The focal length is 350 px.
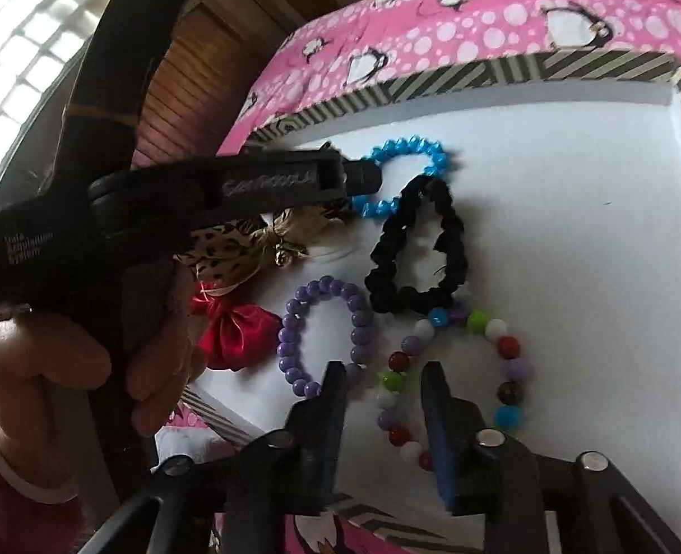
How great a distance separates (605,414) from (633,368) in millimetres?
20

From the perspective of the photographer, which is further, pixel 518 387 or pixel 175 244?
pixel 518 387

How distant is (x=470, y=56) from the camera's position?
209 mm

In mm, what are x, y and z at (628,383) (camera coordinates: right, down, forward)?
(105, 40, 90)

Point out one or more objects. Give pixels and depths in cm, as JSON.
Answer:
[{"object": "black scrunchie", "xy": [420, 246], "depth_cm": 17.2}, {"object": "tray", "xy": [598, 252], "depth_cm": 11.5}]

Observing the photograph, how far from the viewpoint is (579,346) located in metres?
0.108

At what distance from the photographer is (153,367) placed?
0.365 ft

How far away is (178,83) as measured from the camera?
46.6cm

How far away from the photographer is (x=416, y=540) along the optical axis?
9.0 cm

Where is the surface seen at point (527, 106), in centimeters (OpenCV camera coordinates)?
(10.5, -10.1, 16.2)

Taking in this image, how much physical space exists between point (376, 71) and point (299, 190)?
23.6cm

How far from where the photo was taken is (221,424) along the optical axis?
0.178 meters

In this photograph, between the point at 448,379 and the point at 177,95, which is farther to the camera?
the point at 177,95

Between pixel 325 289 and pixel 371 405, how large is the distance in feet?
0.230

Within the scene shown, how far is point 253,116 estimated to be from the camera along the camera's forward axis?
1.203ft

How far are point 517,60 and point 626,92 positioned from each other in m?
0.064

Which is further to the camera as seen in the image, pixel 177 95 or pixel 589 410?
pixel 177 95

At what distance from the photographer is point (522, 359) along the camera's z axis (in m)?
0.118
